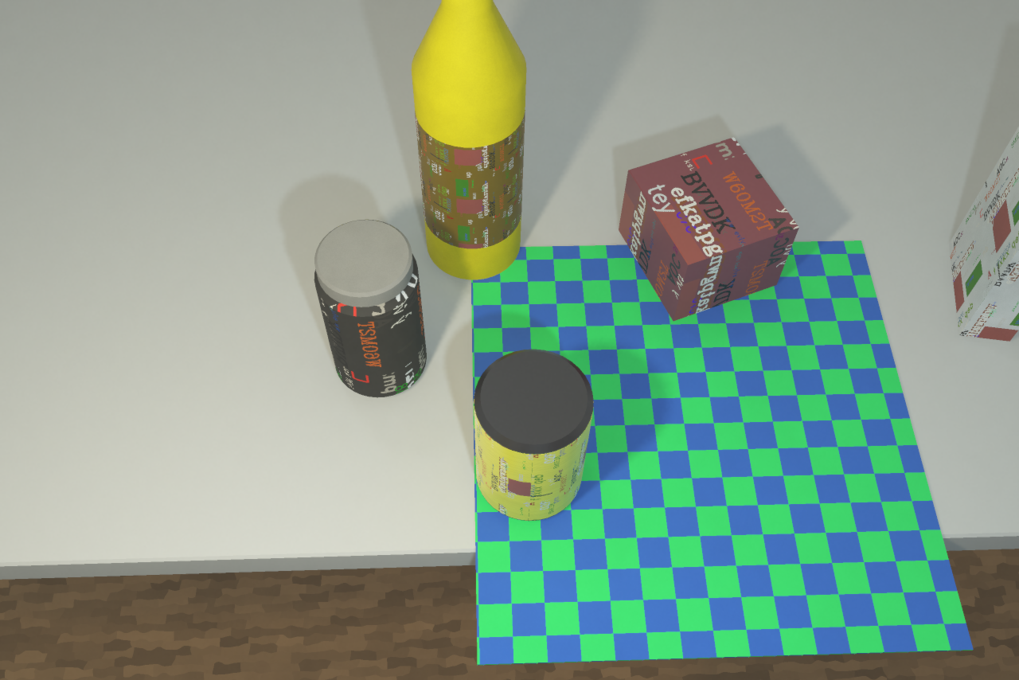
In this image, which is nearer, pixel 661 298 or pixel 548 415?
pixel 548 415

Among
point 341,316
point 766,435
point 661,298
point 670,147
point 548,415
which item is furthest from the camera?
point 670,147

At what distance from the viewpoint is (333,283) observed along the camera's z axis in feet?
2.16

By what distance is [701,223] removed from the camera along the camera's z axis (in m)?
0.76

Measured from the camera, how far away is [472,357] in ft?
2.57

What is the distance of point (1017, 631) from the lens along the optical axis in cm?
160.7

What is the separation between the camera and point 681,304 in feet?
2.57

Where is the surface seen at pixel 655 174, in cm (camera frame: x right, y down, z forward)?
(11.0, -12.5, 78.5)

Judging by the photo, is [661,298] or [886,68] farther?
[886,68]

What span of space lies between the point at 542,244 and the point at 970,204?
363 mm

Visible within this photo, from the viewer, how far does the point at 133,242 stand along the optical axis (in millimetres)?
839

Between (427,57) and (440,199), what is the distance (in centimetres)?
11.9

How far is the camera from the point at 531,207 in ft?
2.84

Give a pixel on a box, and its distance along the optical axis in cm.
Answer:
(705, 228), 75.8 cm

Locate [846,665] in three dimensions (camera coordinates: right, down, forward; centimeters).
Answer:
(51.1, 49.3, 157.5)

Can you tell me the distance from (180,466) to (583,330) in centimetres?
31.1

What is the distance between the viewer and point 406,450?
742mm

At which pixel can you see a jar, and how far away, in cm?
[371, 306], 66.8 cm

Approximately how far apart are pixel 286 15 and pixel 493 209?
375 mm
